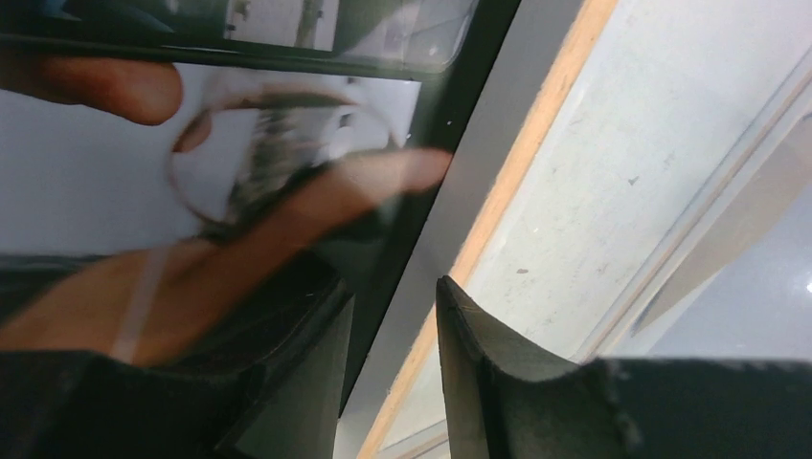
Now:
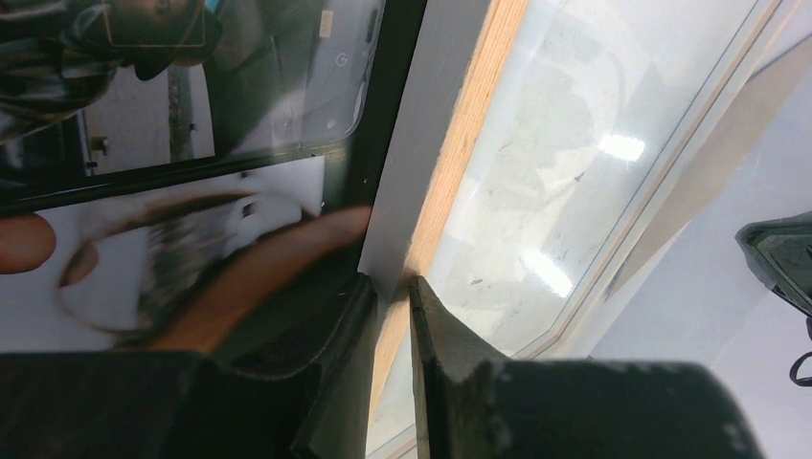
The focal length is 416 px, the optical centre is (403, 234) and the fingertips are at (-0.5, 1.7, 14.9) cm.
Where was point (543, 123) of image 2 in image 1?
[613, 108]
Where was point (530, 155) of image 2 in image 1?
[595, 140]
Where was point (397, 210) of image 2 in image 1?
[480, 161]
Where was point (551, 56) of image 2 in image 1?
[633, 33]
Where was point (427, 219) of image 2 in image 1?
[502, 181]
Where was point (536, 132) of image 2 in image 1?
[605, 115]
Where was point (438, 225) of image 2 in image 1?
[508, 191]
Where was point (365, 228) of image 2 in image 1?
[442, 177]
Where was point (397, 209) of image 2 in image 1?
[481, 160]
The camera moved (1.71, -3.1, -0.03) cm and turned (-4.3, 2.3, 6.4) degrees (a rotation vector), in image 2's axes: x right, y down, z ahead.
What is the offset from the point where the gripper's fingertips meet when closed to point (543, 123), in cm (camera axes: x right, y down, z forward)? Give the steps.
Match in image 1: (613, 108)
Lens distortion: small
With the camera's turn undone = (613, 108) rotated by (4.3, -2.3, -6.4) degrees = (581, 54)
Parallax in y = 54 − 123 = -69 px
Pixels from centre = 54 − 234 = -180 px
Depth = (focal length × move down − pixels from centre × move ahead) / parallax = (416 × (-3.1) − (-180) × (-0.03)) / (-69) = (-1289.6 − 5.4) / (-69) = -1295 / (-69) = 18.8 cm
Right of the camera = (x − centre x) × depth / focal length = (543 − 403) × 18.8 / 416 = 6.3 cm
Down from the camera = (y − centre y) × depth / focal length = (123 − 234) × 18.8 / 416 = -5.0 cm
Offset = (right, down, depth) − fingertips = (6.3, -5.0, 18.8) − (-0.5, 1.7, 14.9) = (6.8, -6.7, 3.9) cm
Would closing now pinch that exact spot? no
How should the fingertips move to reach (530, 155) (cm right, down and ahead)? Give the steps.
Match in image 1: (595, 140)
Lens distortion: small
With the camera's turn undone = (595, 140) rotated by (4.3, -2.3, -6.4) degrees = (566, 88)
Parallax in y = 88 − 155 = -67 px
Pixels from centre = 88 − 234 = -146 px
Depth = (focal length × move down − pixels from centre × move ahead) / parallax = (416 × (-3.1) − (-146) × (-0.03)) / (-67) = (-1289.6 − 4.38) / (-67) = -1293.98 / (-67) = 19.3 cm
Right of the camera = (x − centre x) × depth / focal length = (530 − 403) × 19.3 / 416 = 5.9 cm
Down from the camera = (y − centre y) × depth / focal length = (155 − 234) × 19.3 / 416 = -3.7 cm
Offset = (right, down, depth) − fingertips = (5.9, -3.7, 19.3) − (-0.5, 1.7, 14.9) = (6.4, -5.4, 4.4) cm
Would closing now pinch that exact spot? no
